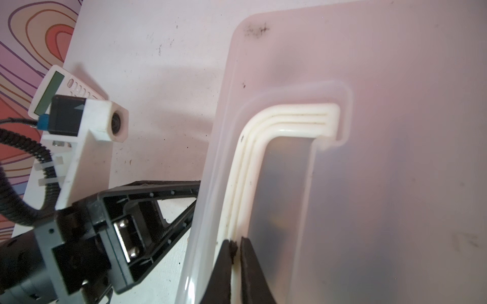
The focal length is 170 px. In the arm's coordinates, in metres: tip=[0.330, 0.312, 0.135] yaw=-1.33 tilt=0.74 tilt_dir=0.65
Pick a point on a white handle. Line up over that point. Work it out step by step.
White handle: pixel (290, 118)
Where the gripper would land: (253, 228)
Offset right in the image ≈ 0.036 m
Offset up in the image ≈ 0.063 m
Image right, in the arm's axes = (cos(yaw), sin(yaw)) = (cos(-1.33), sin(-1.33)) = (0.238, -0.971)
Image up, in the arm's axes = (-sin(yaw), cos(yaw)) = (0.971, 0.238)
Move = offset right · image right + offset up · image up = 0.036 · (0.238, -0.971) + 0.063 · (0.971, 0.238) = (0.070, -0.020) m
Target = tip + move = (0.330, 0.312) + (0.070, -0.020) = (0.400, 0.292) m
Length of the move = √(0.070² + (-0.020)²) = 0.073 m
Lined up to begin with (within 0.02 m)? 0.073 ≥ 0.02, so no
